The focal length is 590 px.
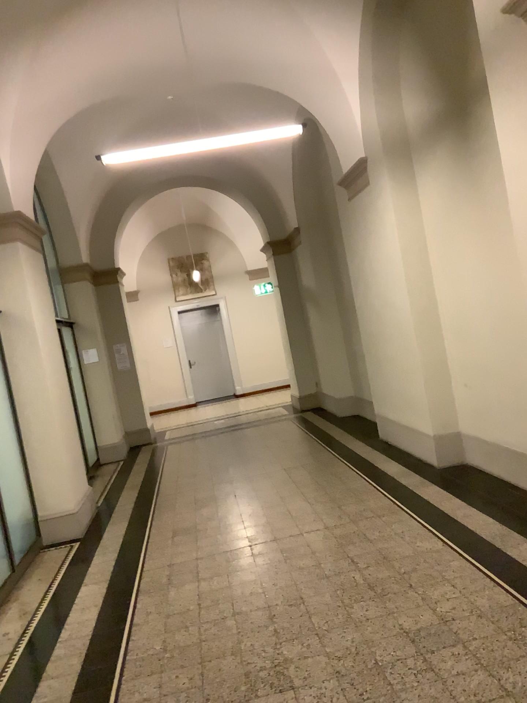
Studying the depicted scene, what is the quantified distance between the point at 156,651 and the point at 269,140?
3417 millimetres

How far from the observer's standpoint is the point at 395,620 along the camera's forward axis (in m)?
2.93

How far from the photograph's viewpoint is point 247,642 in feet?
9.78

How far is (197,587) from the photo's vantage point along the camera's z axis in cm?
372

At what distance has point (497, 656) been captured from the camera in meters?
2.53

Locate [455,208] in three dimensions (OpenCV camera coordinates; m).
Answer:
(1.52, -1.06, 4.60)

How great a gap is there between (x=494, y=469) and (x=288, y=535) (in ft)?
5.98

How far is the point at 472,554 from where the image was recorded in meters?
3.49

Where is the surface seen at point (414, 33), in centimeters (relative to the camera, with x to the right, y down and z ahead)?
(118, -241, 455)

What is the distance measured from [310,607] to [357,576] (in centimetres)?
39

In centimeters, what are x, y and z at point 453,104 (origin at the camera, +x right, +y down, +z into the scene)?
(141, -177, 433)

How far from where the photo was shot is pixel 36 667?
10.3ft

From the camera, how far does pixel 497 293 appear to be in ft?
14.2

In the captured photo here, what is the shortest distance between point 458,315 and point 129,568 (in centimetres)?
324

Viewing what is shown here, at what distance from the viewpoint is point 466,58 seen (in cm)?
400

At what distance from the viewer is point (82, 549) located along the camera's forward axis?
4.90 metres
